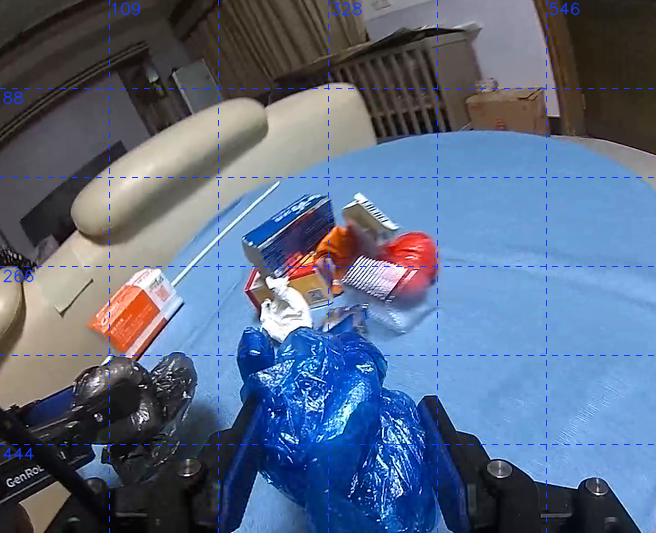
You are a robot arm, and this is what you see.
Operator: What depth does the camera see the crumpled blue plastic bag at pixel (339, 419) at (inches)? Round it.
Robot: Its depth is about 4 in.
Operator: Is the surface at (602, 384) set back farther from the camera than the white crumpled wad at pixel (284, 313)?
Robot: No.
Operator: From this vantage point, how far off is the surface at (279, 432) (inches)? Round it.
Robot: Looks like 4 in.
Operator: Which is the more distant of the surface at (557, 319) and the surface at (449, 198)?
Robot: The surface at (449, 198), it's more distant.
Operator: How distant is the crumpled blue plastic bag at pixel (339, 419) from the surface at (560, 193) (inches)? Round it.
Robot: 16 in
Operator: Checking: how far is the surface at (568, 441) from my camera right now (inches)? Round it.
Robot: Maybe 6 in.
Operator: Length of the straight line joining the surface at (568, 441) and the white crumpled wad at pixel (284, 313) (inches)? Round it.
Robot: 10 in or so.
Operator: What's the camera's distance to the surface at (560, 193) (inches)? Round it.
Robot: Estimated at 14 in.
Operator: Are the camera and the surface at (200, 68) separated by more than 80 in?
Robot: Yes.
